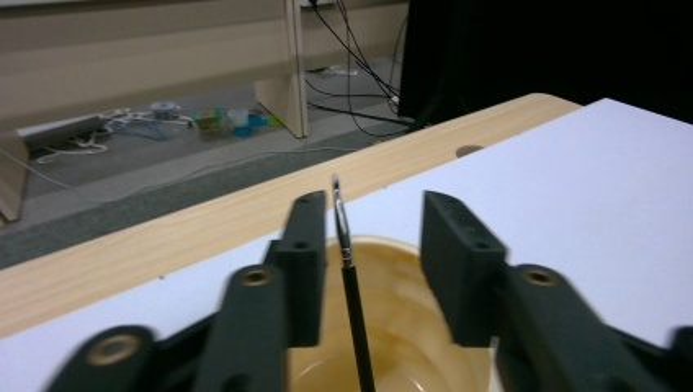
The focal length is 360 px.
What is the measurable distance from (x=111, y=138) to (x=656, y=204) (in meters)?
2.061

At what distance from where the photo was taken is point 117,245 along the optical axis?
1.004ft

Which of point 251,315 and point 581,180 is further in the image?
point 581,180

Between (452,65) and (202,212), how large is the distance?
1.217m

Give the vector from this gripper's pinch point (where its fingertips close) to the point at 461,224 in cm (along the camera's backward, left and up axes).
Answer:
(2.9, -1.8, 0.1)

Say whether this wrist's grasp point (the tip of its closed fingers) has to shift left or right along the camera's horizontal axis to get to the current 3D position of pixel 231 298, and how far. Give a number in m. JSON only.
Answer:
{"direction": "left", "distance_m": 0.030}

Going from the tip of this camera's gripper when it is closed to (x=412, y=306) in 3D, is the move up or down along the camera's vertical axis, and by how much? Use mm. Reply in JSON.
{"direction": "down", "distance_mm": 40}

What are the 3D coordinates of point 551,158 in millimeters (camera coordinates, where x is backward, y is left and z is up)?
(-401, -233, 44)

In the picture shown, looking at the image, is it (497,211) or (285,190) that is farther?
(285,190)

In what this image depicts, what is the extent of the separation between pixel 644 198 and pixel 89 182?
1766 mm

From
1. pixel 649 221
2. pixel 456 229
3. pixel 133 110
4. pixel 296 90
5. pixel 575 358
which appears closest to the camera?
pixel 575 358

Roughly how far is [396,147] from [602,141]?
9.83 inches

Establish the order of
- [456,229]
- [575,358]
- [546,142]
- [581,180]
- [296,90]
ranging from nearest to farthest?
[575,358]
[456,229]
[581,180]
[546,142]
[296,90]

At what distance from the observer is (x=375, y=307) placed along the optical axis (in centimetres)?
16.0

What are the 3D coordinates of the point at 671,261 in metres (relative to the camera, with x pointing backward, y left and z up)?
(-0.290, -0.267, -0.054)

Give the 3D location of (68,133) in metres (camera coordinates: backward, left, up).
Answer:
(-1.705, 1.352, 0.307)

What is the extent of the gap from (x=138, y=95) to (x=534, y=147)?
1.378m

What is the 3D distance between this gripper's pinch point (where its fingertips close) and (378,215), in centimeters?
21.7

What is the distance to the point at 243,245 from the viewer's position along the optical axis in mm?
291

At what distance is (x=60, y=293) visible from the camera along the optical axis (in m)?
0.267

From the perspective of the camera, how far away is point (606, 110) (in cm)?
49.3

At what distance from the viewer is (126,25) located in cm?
116.7

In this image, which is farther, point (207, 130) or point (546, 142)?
point (207, 130)

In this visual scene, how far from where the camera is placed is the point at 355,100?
6.868 feet

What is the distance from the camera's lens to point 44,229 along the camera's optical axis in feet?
4.088

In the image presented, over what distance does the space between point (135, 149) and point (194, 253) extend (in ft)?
5.393

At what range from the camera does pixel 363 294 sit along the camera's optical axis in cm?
15.8
